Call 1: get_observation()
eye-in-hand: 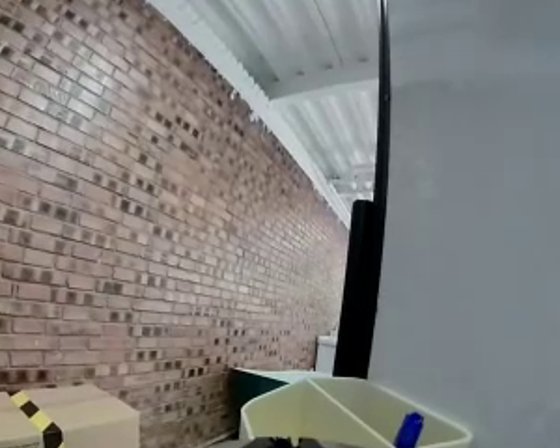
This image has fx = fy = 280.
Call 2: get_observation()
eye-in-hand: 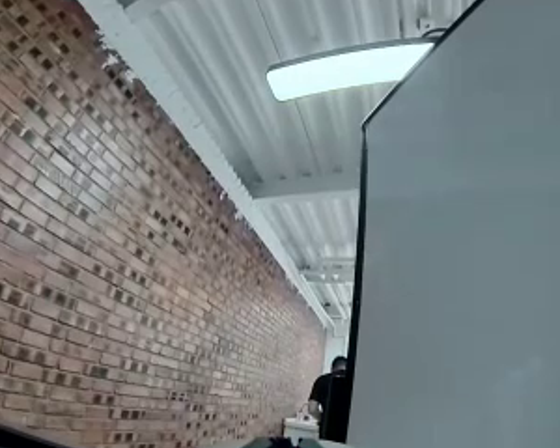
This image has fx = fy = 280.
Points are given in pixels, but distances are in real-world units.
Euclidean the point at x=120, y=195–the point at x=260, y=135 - 4 feet
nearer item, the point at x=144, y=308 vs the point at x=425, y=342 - the point at x=425, y=342
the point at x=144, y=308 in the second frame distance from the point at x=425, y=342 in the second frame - 5 feet
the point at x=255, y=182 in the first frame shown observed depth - 7 feet
